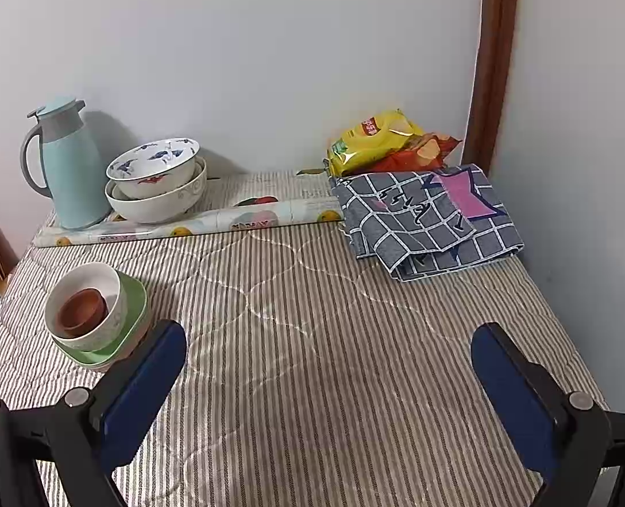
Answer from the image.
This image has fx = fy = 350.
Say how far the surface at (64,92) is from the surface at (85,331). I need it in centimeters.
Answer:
Somewhere around 50.0 centimeters.
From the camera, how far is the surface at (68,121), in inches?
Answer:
I'd say 19.0 inches.
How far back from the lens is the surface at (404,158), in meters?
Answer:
0.592 meters or so.
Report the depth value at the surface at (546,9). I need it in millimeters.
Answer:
404 millimeters, roughly.
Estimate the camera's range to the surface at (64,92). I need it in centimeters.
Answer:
Somewhere near 52.5 centimeters.
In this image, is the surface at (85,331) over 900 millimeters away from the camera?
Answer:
No
